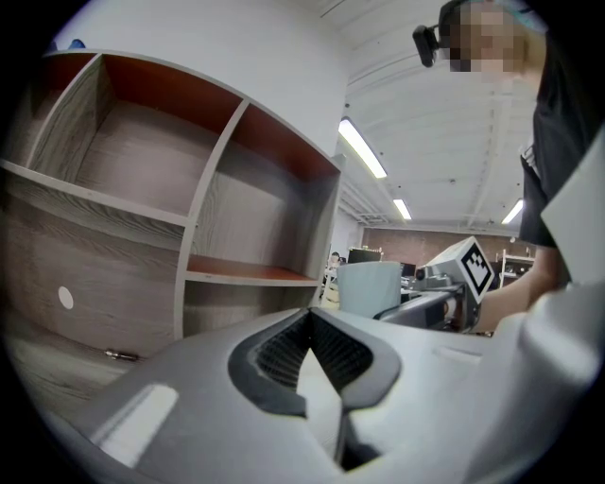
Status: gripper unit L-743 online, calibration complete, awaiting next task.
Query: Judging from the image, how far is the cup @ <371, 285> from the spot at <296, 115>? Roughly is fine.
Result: Approx. 52 cm
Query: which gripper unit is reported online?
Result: The gripper unit reported online is L-743.
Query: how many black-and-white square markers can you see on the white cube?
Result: There is one marker visible on the cube.
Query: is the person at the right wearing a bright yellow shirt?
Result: No, it's dark.
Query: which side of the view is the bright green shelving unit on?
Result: The shelving unit on the left is greyish wood with reddish-brown surfaces, not bright green.
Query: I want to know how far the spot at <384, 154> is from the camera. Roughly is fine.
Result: Approx. 198 cm
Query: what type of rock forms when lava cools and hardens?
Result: Igneous rock
